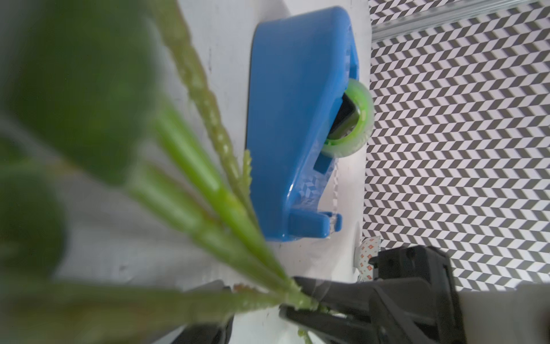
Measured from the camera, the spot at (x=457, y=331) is 108 millimeters away.
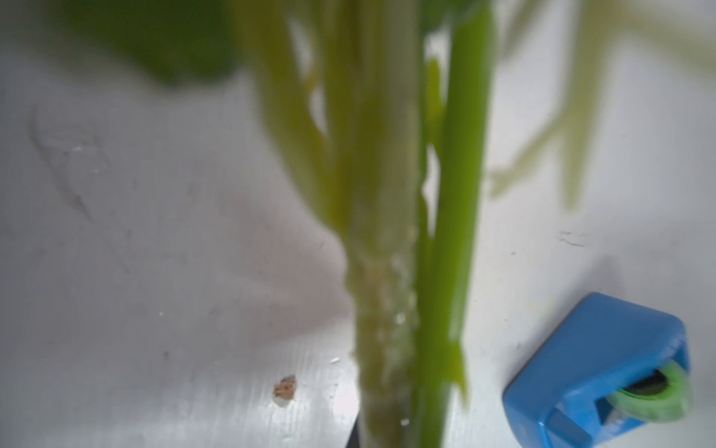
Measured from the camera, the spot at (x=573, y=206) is 184 millimeters away.
